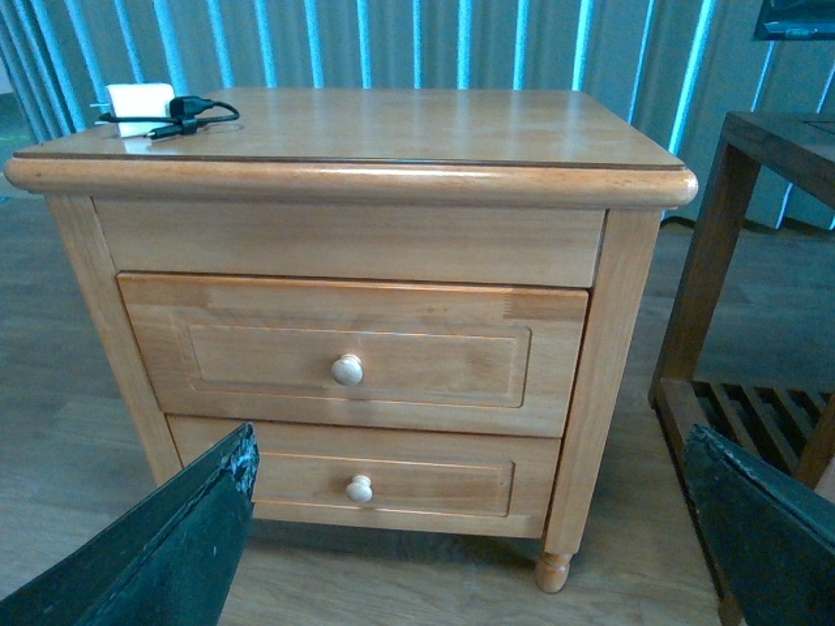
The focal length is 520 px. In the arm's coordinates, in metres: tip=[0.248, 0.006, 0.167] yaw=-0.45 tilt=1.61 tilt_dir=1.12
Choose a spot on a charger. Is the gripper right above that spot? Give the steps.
Charger: pixel (141, 103)
Where the gripper would land: below the image
Gap right in the image ≈ -0.224 m
Gap up in the image ≈ 0.351 m
Image right, in the arm's axes = (cos(yaw), sin(yaw)) = (cos(-0.45), sin(-0.45)) = (0.900, -0.435)
Image up, in the arm's axes = (-sin(yaw), cos(yaw)) = (0.435, 0.900)
Move = gap right × image right + gap up × image up = -0.224 × (0.900, -0.435) + 0.351 × (0.435, 0.900) = (-0.049, 0.413) m
New position = tip + move = (0.248, 0.006) + (-0.049, 0.413) = (0.199, 0.419) m
Distance to move = √((-0.049)² + 0.413²) = 0.416 m
Lined up (within 0.02 m)? 0.416 ≥ 0.02, so no
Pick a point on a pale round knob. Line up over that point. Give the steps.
Pale round knob: pixel (347, 369)
Where the gripper would land: below the image
Gap right in the image ≈ -0.071 m
Gap up in the image ≈ 0.276 m
Image right, in the arm's axes = (cos(yaw), sin(yaw)) = (cos(-0.45), sin(-0.45)) = (0.900, -0.435)
Image up, in the arm's axes = (-sin(yaw), cos(yaw)) = (0.435, 0.900)
Move = gap right × image right + gap up × image up = -0.071 × (0.900, -0.435) + 0.276 × (0.435, 0.900) = (0.056, 0.279) m
New position = tip + move = (0.248, 0.006) + (0.056, 0.279) = (0.304, 0.285) m
Distance to move = √(0.056² + 0.279²) = 0.285 m
Lined up before the move (within 0.02 m)? 0.285 ≥ 0.02, so no
